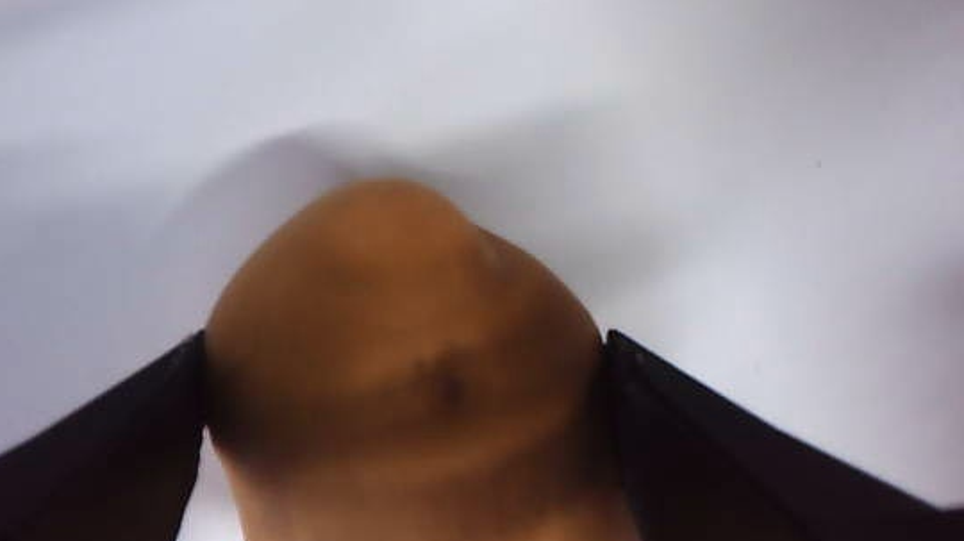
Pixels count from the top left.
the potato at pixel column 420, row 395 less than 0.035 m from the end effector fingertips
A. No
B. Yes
B
